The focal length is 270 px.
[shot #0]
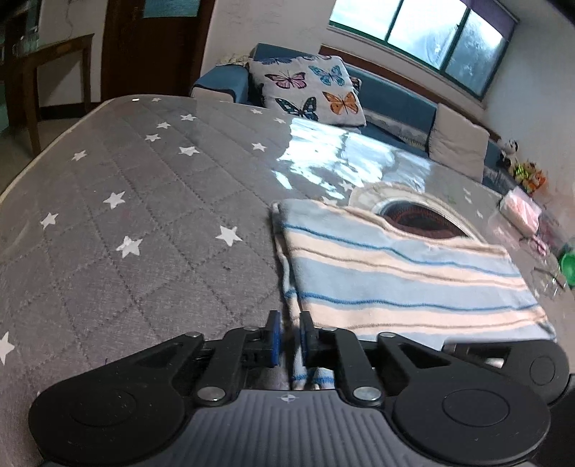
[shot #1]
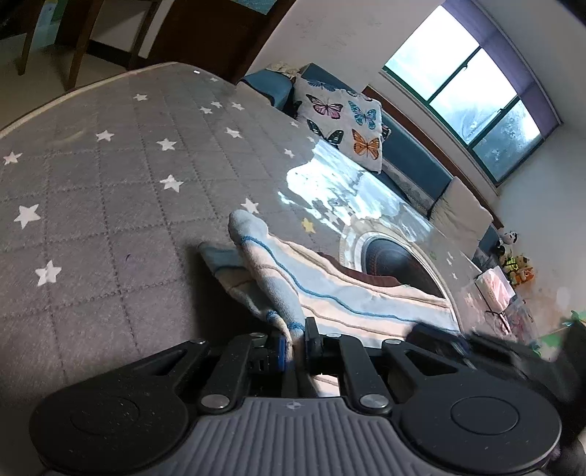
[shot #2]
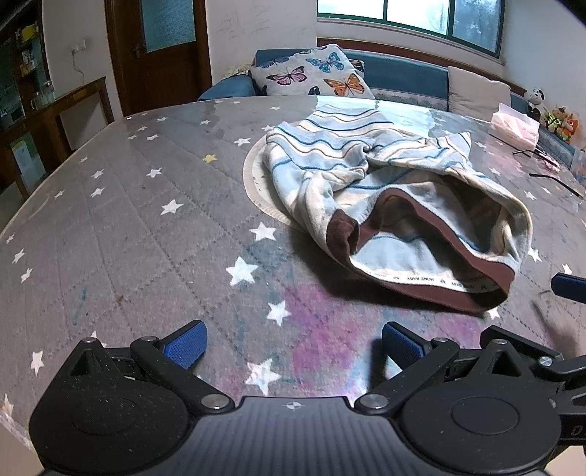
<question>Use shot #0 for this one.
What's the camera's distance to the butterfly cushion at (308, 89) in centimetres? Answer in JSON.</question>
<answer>{"answer_cm": 125.6}</answer>
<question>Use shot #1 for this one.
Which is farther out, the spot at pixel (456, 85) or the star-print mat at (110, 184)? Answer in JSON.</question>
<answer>{"answer": "spot at pixel (456, 85)"}</answer>
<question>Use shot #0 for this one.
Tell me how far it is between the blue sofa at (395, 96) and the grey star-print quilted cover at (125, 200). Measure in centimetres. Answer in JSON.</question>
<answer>{"answer_cm": 193.0}</answer>
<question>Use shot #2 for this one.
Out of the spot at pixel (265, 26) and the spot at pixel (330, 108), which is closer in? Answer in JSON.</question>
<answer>{"answer": "spot at pixel (330, 108)"}</answer>
